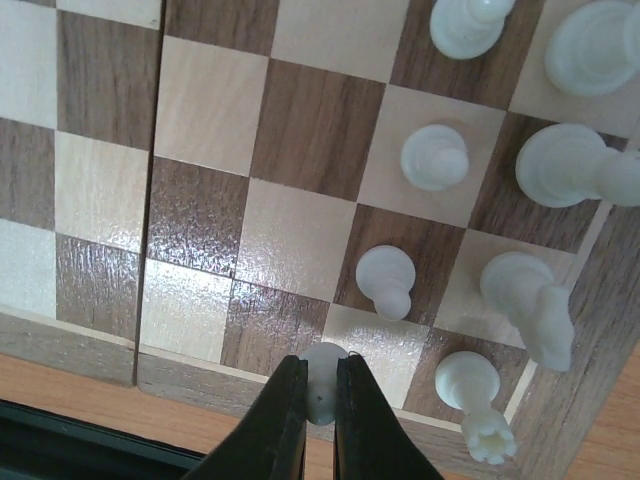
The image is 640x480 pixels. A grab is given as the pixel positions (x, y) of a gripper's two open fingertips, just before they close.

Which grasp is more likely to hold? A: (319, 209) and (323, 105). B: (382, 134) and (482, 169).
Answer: B

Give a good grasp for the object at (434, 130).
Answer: [[369, 127], [491, 194]]

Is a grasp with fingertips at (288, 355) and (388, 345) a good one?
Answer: No

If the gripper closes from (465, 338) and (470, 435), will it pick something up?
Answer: Yes

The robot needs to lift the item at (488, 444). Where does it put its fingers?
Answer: [[409, 401], [527, 375]]

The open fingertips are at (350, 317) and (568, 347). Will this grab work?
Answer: No

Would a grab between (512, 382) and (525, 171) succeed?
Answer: No

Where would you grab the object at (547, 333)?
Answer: [[405, 269], [635, 303]]

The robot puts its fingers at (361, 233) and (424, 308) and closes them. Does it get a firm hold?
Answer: Yes

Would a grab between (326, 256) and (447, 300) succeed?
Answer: Yes

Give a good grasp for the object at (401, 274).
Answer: [[377, 223], [389, 330]]

